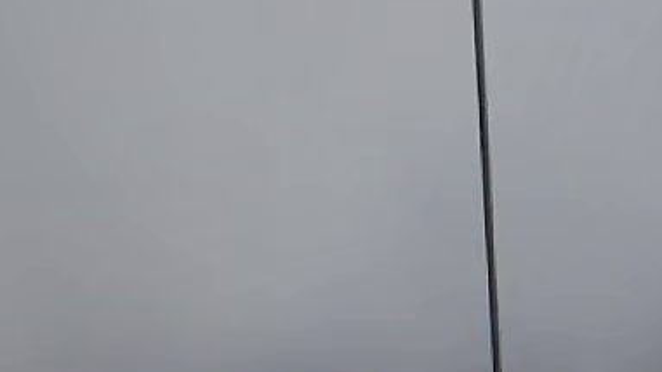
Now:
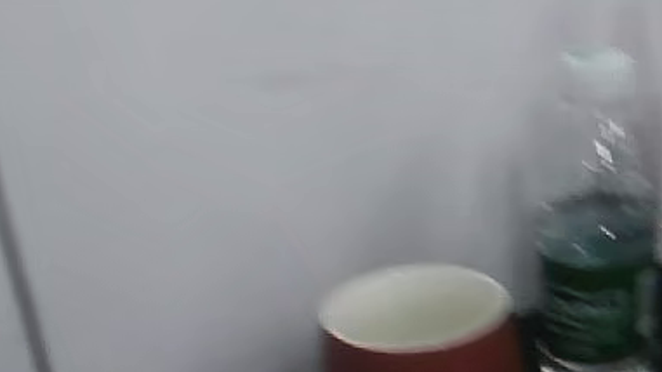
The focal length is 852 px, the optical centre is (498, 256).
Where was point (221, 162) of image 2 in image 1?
out of view
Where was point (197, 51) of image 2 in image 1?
out of view
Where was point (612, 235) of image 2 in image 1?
out of view
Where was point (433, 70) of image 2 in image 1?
out of view
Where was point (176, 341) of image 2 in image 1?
[600, 366]
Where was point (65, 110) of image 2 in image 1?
[555, 151]
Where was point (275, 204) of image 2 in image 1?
out of view
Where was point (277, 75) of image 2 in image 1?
out of view
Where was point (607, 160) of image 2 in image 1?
out of view
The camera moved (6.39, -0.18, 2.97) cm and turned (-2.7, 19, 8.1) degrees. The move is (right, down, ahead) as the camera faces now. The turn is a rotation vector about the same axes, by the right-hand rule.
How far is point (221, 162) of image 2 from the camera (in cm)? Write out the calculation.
Same point in image 1: out of view, so can't triangulate
Estimated depth ≈ 38.5 cm
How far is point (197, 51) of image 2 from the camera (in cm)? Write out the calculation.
Same point in image 1: out of view, so can't triangulate
Estimated depth ≈ 36.5 cm
